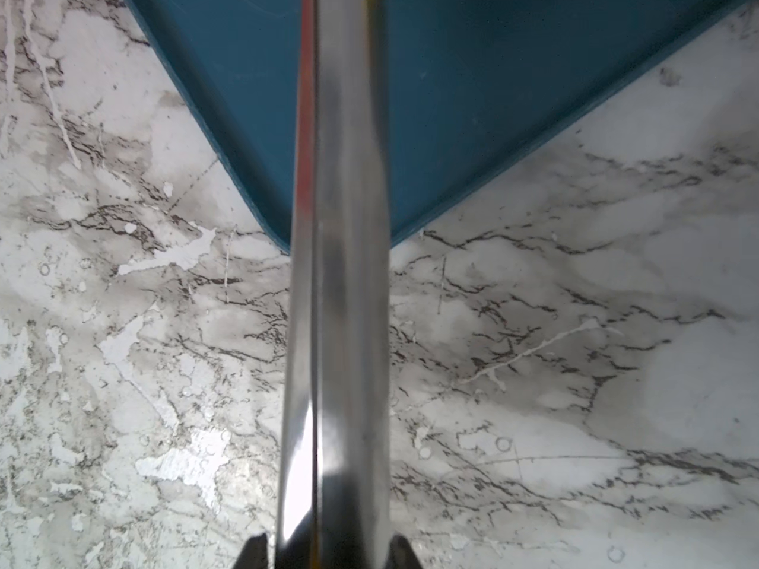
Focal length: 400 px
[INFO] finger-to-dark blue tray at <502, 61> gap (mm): 155
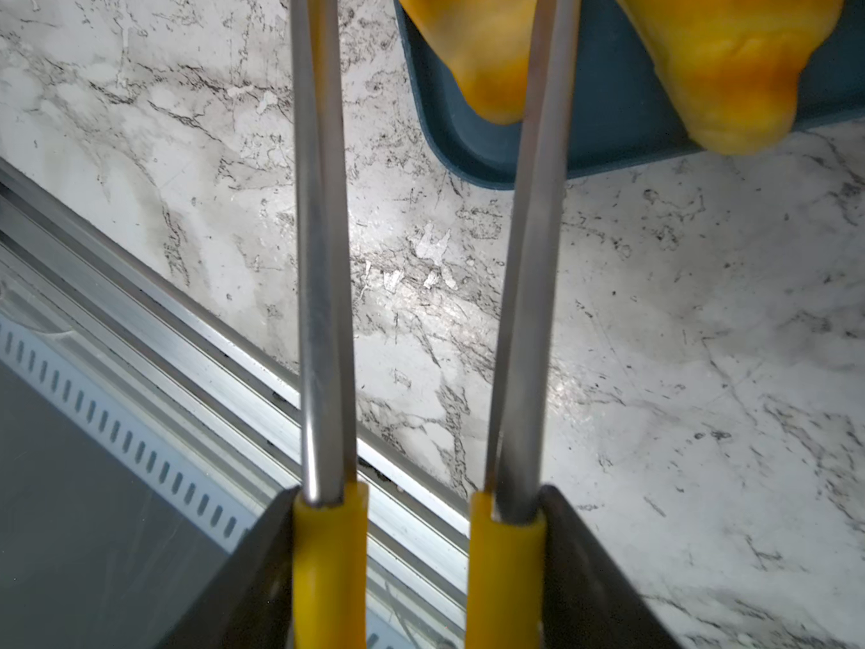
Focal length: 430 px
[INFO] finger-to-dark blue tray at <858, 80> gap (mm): 187
